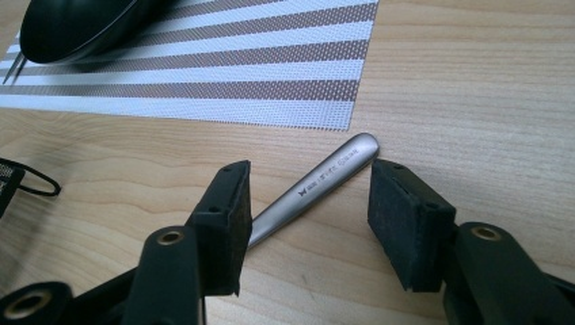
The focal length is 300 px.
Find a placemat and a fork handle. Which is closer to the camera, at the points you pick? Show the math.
Placemat: at (271, 81), depth ≈ 15.9 cm
Fork handle: at (319, 186), depth ≈ 12.1 cm
Compare the depths: 12.1 < 15.9
Answer: fork handle
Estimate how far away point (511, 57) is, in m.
0.11
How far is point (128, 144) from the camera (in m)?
0.19
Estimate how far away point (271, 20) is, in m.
0.17
